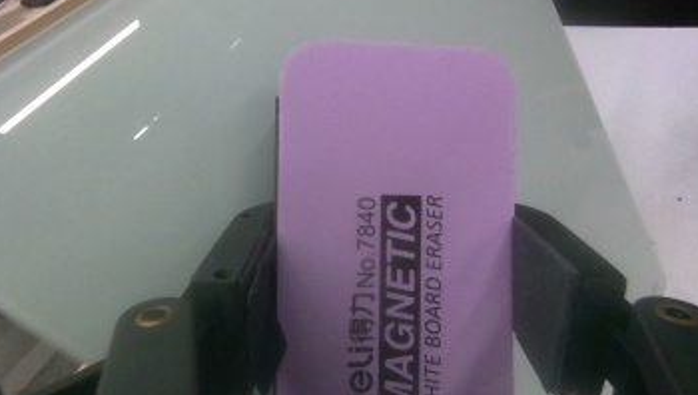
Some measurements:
> Pixel (425, 244) is how far from the purple magnetic whiteboard eraser @ (395, 238)?
0.6 cm
> which is deeper pixel (411, 0) or pixel (258, 320)
pixel (411, 0)
> how far away is pixel (258, 320) from pixel (312, 360)
1.4 cm
> Which is nearer in depth, pixel (425, 244) or pixel (651, 52)?
pixel (425, 244)
> camera distance: pixel (555, 296) less than pixel (553, 52)? True or false?
true
